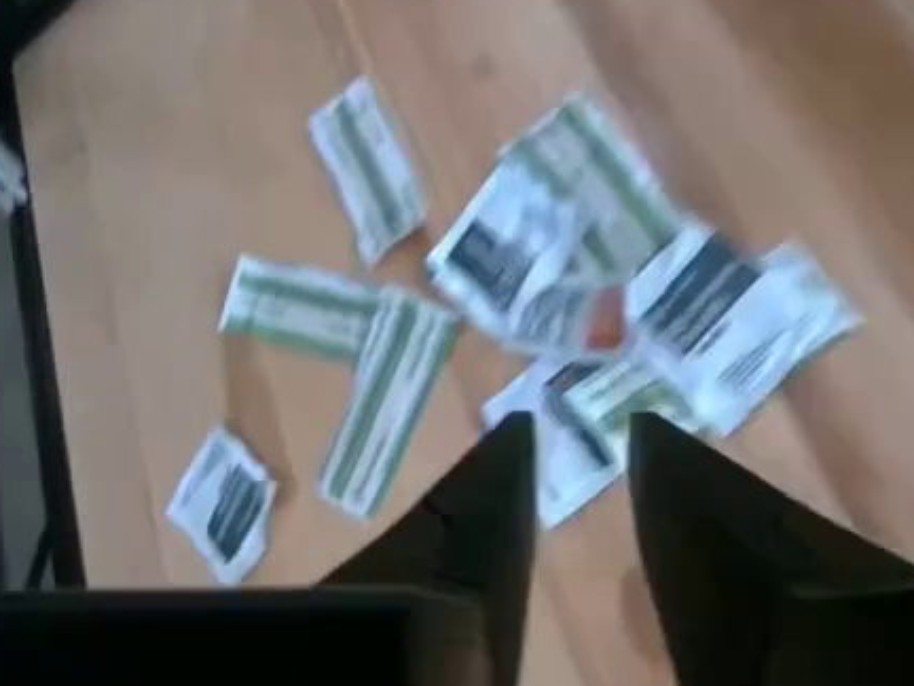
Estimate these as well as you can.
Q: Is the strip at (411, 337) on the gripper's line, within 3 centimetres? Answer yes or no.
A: No
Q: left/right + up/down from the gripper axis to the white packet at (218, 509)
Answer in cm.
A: It's 14.1 centimetres left and 12.1 centimetres down in the gripper's frame.
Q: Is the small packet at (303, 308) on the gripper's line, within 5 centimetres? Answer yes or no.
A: No
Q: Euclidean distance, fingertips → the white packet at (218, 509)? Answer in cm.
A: 23.6 centimetres, roughly.
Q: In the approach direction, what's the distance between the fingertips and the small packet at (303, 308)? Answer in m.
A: Roughly 0.178 metres ahead of the tips.
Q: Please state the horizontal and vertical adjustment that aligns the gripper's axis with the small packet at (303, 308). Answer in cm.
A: The alignment correction needed for the small packet at (303, 308) in the gripper's own frame is 10.5 centimetres left and 4.2 centimetres down.
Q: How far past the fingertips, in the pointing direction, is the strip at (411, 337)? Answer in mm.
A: Around 148 millimetres to go.
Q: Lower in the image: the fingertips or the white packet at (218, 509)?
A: The white packet at (218, 509) is lower in the image.
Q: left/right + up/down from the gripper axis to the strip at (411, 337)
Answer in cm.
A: To center the strip at (411, 337) on the tool axis, the gripper moves 5.4 centimetres left and 4.3 centimetres down.
